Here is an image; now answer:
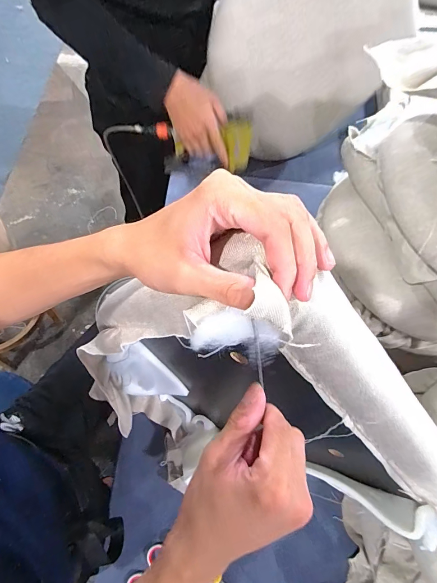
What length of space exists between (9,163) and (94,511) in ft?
7.063

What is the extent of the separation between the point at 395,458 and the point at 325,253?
0.267 m

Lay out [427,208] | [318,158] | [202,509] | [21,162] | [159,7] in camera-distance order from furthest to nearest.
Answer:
[21,162]
[318,158]
[159,7]
[427,208]
[202,509]

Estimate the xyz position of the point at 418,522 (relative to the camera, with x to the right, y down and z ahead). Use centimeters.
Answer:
(24.1, 28.2, 37.4)

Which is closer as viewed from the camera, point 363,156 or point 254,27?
point 363,156

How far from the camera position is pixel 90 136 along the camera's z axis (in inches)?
86.18

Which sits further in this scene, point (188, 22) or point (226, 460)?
point (188, 22)

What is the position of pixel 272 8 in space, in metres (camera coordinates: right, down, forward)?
(0.095, -0.516, 0.774)

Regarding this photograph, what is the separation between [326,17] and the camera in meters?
0.814

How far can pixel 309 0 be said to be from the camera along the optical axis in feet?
2.539

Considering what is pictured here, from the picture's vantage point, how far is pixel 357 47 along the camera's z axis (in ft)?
2.932

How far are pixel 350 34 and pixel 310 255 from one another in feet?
2.782

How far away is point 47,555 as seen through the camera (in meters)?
0.338

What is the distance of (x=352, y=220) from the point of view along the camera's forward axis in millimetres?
715

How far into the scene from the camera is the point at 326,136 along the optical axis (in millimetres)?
1050

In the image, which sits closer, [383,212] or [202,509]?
[202,509]

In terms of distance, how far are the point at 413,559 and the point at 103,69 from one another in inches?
42.46

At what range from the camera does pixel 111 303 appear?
0.413 metres

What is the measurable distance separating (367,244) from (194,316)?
53.4cm

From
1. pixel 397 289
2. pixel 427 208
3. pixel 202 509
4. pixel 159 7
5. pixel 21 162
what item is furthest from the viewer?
pixel 21 162

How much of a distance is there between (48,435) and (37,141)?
2133 mm

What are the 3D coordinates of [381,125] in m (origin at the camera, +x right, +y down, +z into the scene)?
(0.275, -0.267, 0.672)

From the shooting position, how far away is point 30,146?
2.118m
